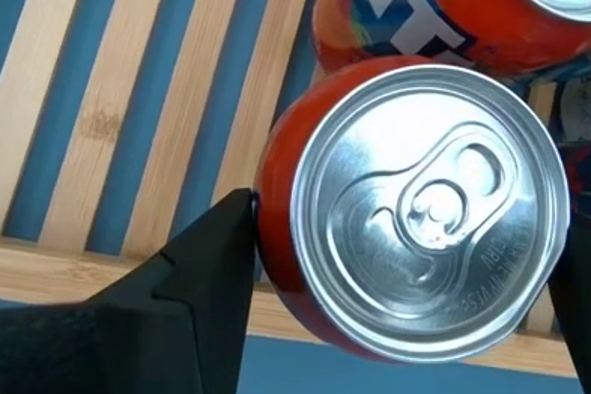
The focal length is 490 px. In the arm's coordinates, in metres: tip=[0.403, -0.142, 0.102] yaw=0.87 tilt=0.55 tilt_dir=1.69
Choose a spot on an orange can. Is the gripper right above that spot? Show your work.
Orange can: at (415, 212)
Spot straight below the gripper: (417, 227)
Gap right in the picture ≈ -0.012 m
Gap up in the picture ≈ 0.005 m
Picture right, in the arm's axes = (cos(yaw), sin(yaw)) = (cos(0.87), sin(0.87)) = (0.645, 0.764)
Picture up, in the arm's axes = (-sin(yaw), cos(yaw)) = (-0.764, 0.645)
Move = gap right × picture right + gap up × picture up = -0.012 × (0.645, 0.764) + 0.005 × (-0.764, 0.645) = (-0.012, -0.006) m
Target = tip + move = (0.403, -0.142) + (-0.012, -0.006) = (0.391, -0.148) m
Length of the move = √((-0.012)² + (-0.006)²) = 0.013 m
Lined up (within 0.02 m)? 0.013 < 0.02, so yes
